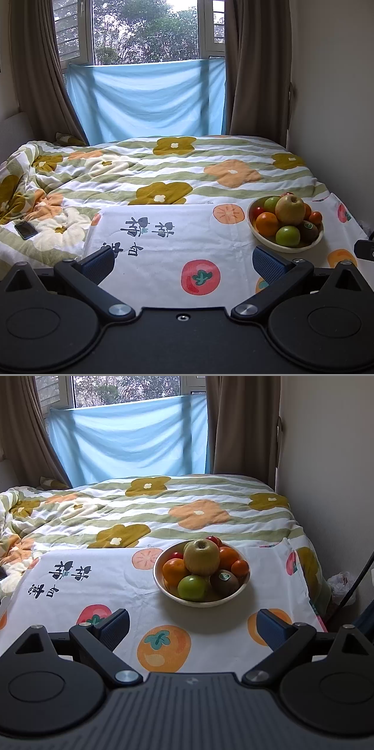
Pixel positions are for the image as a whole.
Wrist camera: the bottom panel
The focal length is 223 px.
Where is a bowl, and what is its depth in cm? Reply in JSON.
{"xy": [202, 602], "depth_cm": 41.3}
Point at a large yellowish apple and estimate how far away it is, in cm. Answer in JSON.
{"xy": [202, 557], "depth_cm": 40.9}
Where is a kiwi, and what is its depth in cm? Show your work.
Position in the image: (225, 582)
Endpoints: (216, 573), (233, 593)
Apparent size = sqrt((233 - 216)^2 + (593 - 573)^2) = 26 px
Actual size: about 5.1 cm
Depth = focal length * actual size / apparent size = 223 * 5.1 / 26 = 43.7 cm
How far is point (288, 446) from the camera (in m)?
1.236
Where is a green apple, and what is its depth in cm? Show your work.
Position in the image: (193, 588)
Endpoints: (178, 584), (207, 591)
Apparent size = sqrt((207 - 178)^2 + (591 - 584)^2) = 30 px
Actual size: about 5.6 cm
Depth = focal length * actual size / apparent size = 223 * 5.6 / 30 = 41.6 cm
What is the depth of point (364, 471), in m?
0.633
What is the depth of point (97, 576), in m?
0.495
